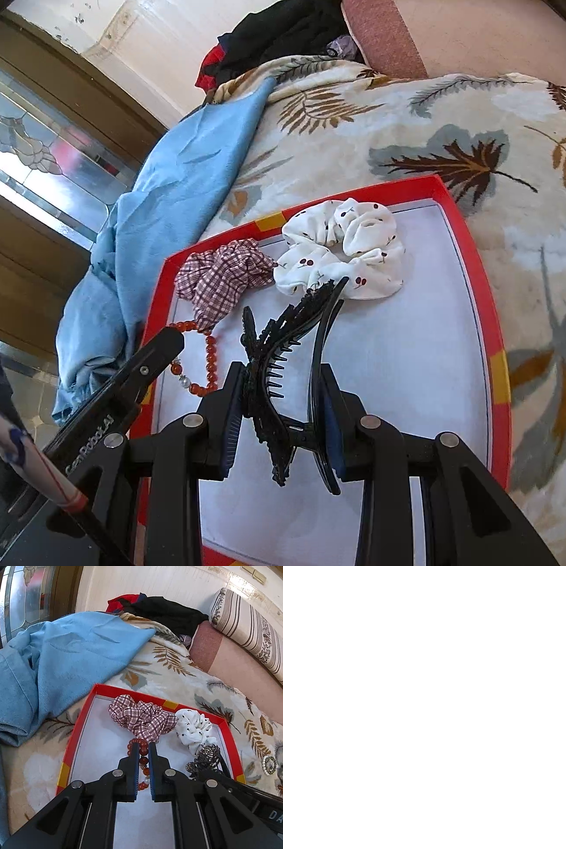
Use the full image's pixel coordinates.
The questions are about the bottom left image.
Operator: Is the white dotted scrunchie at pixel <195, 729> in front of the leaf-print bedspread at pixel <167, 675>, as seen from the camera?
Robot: yes
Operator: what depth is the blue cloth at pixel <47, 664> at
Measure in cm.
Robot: 18.2 centimetres
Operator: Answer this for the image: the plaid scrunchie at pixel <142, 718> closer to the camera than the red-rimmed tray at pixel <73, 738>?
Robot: no
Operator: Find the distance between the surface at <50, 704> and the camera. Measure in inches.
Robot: 6.2 inches
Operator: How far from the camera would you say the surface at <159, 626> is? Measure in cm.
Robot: 46.9 centimetres
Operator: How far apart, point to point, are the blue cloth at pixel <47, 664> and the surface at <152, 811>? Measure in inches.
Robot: 10.7 inches
